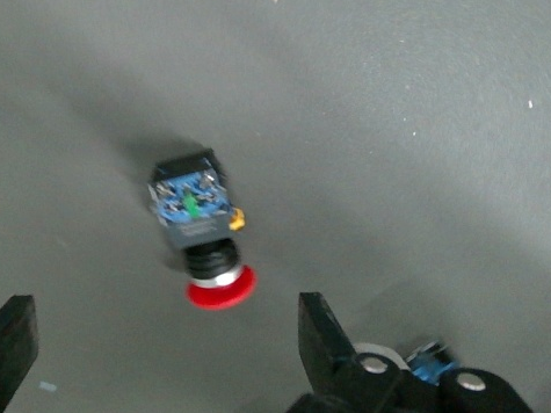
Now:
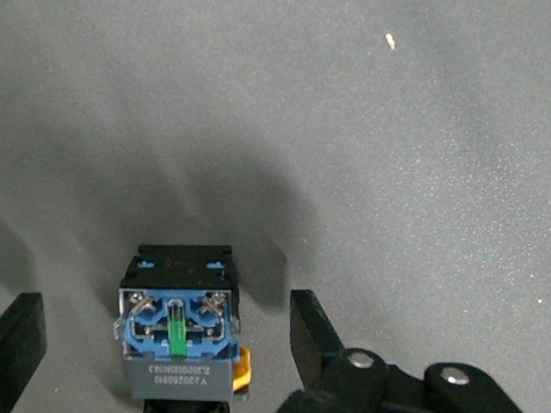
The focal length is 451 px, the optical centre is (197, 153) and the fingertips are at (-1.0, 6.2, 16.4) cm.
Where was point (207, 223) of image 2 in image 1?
[191, 136]
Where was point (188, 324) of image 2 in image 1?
[195, 197]
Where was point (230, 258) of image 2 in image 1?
[211, 154]
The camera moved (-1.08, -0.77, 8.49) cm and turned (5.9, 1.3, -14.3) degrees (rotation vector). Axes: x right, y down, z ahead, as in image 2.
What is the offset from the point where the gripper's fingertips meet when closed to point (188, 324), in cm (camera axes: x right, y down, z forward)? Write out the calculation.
In image 1: (195, 197)
Lens distortion: small
Corrected for the turn = (195, 197) rotated by (-5.9, -1.3, 14.3) degrees = (168, 241)
Disparity in y = 241 − 324 = -83 px
Pixels from centre = 241 − 153 = 88 px
Depth = (focal length × move down − pixels from centre × move ahead) / disparity = (451 × (-0.77) − 88 × 8.49) / (-83) = (-347.27 − 747.12) / (-83) = -1094.39 / (-83) = 13.2 cm
Right of the camera = (x − centre x) × depth / focal length = (188 − 197) × 13.2 / 451 = -0.3 cm
Down from the camera = (y − centre y) × depth / focal length = (324 − 153) × 13.2 / 451 = 5.0 cm
Offset = (right, down, depth) − fingertips = (-0.3, 5.0, 13.2) − (-1.0, 6.2, 16.4) = (0.7, -1.2, -3.2) cm
Between the fingers? maybe
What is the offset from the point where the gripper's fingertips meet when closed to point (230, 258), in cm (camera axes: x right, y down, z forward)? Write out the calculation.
In image 1: (211, 154)
Lens distortion: small
Corrected for the turn = (211, 154) rotated by (-5.9, -1.3, 14.3) degrees = (194, 202)
Disparity in y = 202 − 258 = -56 px
Pixels from centre = 202 − 153 = 49 px
Depth = (focal length × move down − pixels from centre × move ahead) / disparity = (451 × (-0.77) − 49 × 8.49) / (-56) = (-347.27 − 416.01) / (-56) = -763.28 / (-56) = 13.6 cm
Right of the camera = (x − centre x) × depth / focal length = (230 − 197) × 13.6 / 451 = 1.0 cm
Down from the camera = (y − centre y) × depth / focal length = (258 − 153) × 13.6 / 451 = 3.2 cm
Offset = (right, down, depth) − fingertips = (1.0, 3.2, 13.6) − (-1.0, 6.2, 16.4) = (2.0, -3.0, -2.8) cm
Between the fingers? no
